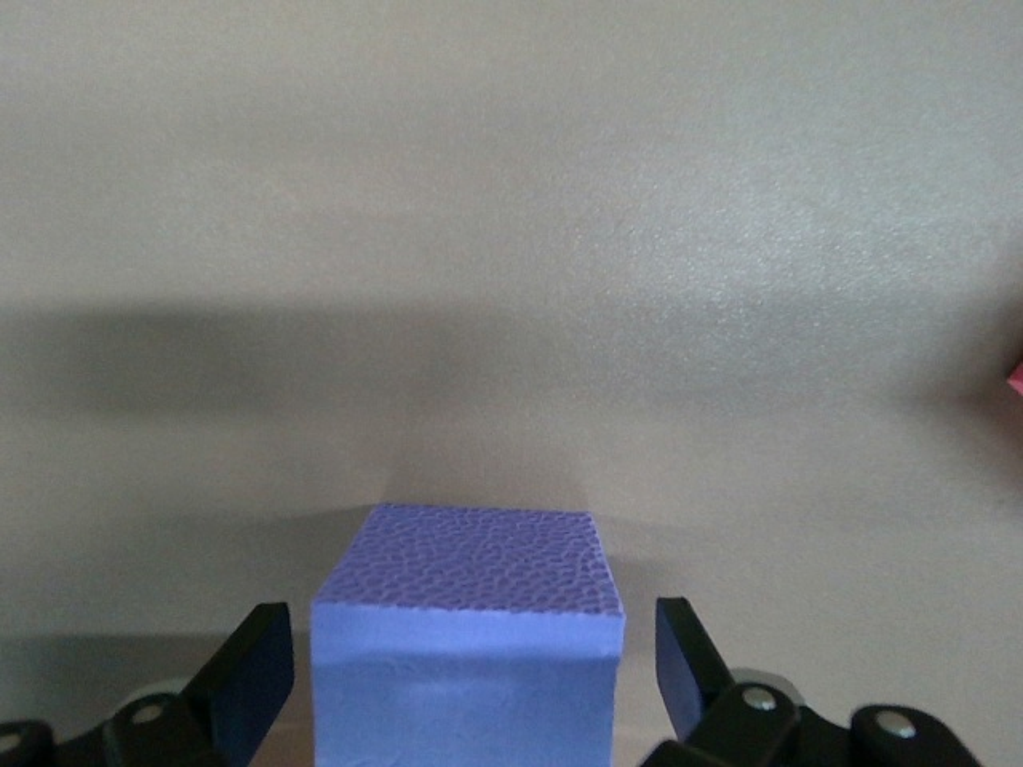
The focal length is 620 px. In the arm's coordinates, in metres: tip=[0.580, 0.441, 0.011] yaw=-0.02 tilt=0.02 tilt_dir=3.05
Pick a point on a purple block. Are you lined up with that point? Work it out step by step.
Purple block: at (464, 630)
Where the gripper would land: (474, 611)
Gap right in the image ≈ 0.002 m
Gap up in the image ≈ 0.020 m (as if seen from straight overhead; perspective puts the point's pixel below the landing spot)
Image right, in the arm's axes = (cos(yaw), sin(yaw)) = (cos(-0.02), sin(-0.02)) = (1.000, -0.020)
Image up, in the arm's axes = (-sin(yaw), cos(yaw)) = (0.020, 1.000)
Move = gap right × image right + gap up × image up = 0.002 × (1.000, -0.020) + 0.020 × (0.020, 1.000) = (0.002, 0.020) m
Goal = tip + move = (0.580, 0.441) + (0.002, 0.020) = (0.582, 0.461) m
Length of the move = √(0.002² + 0.020²) = 0.02010 m
Lined up (within 0.02 m)? 0.02010 ≥ 0.02, so no
